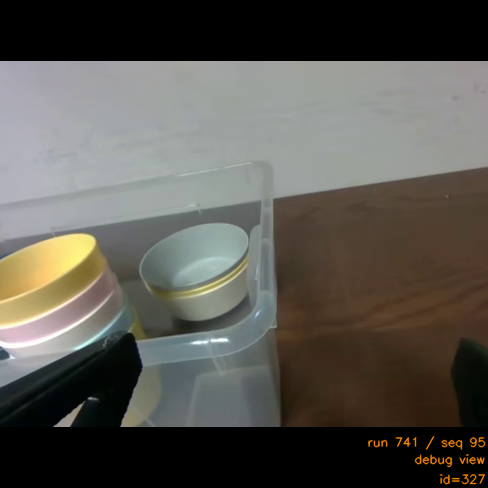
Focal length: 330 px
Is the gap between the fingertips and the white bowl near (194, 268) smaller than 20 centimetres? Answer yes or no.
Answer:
no
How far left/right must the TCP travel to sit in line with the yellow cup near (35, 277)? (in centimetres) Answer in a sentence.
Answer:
The lateral shift required before the jaws line up with the yellow cup near (35, 277) is 18.3 centimetres left.
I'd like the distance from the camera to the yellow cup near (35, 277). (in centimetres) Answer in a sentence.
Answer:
In camera coordinates, the yellow cup near (35, 277) has a depth of 23.2 centimetres.
